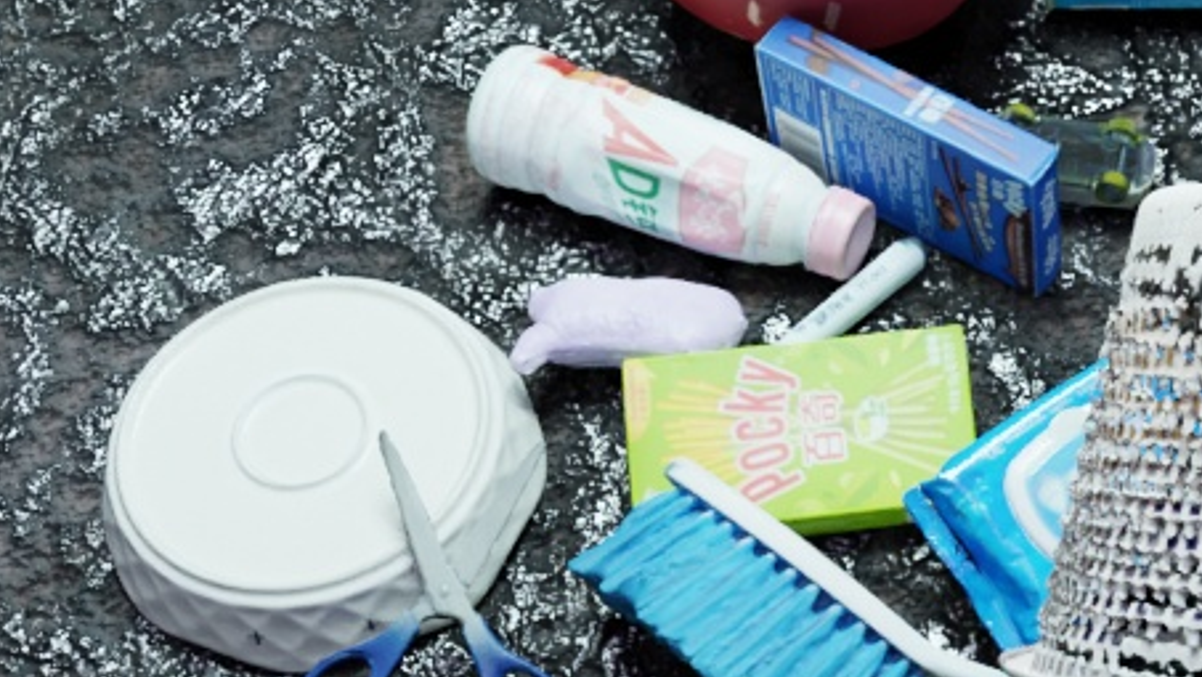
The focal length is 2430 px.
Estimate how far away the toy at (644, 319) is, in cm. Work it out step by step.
Edges: (515, 344), (746, 322)
True span: about 10.8 cm
Span in pixels = sqrt((746 - 515)^2 + (344 - 322)^2) = 232 px
Distance from the camera = focal length * true span / span in pixels = 2430 * 10.8 / 232 = 113.1 cm
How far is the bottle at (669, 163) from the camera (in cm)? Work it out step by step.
Edges: (471, 101), (874, 235)
True span: about 20.3 cm
Span in pixels = sqrt((874 - 471)^2 + (235 - 101)^2) = 425 px
Distance from the camera = focal length * true span / span in pixels = 2430 * 20.3 / 425 = 116.1 cm
